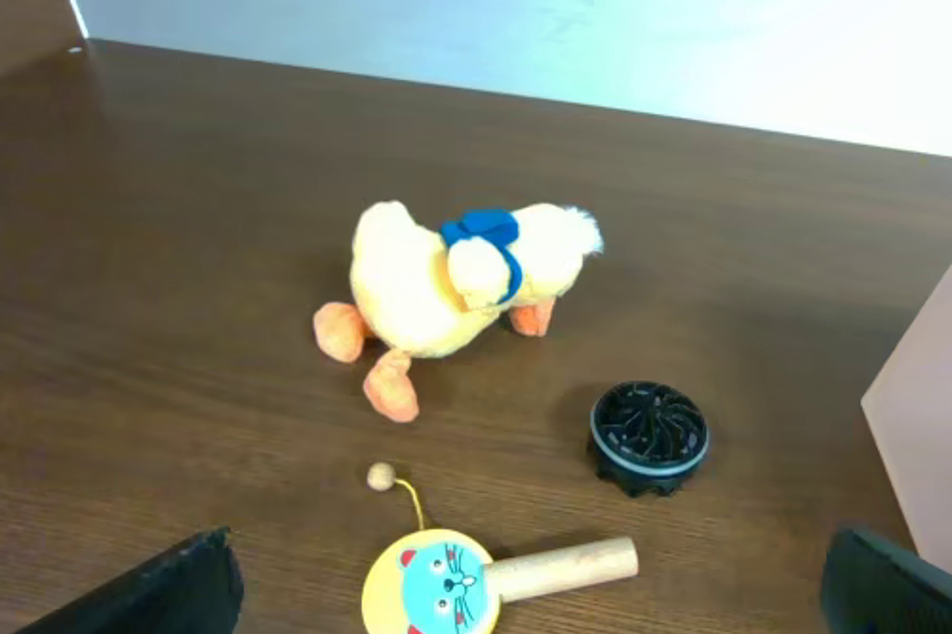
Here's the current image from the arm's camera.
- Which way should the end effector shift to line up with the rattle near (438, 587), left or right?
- Left.
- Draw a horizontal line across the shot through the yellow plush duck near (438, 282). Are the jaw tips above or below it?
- Below.
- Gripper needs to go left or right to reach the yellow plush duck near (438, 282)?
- Left.
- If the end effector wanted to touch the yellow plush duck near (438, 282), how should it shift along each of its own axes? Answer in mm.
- 43 mm left, 26 mm down, 193 mm forward.
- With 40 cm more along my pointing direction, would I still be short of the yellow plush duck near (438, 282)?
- No.
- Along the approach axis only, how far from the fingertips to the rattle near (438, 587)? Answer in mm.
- 90 mm.
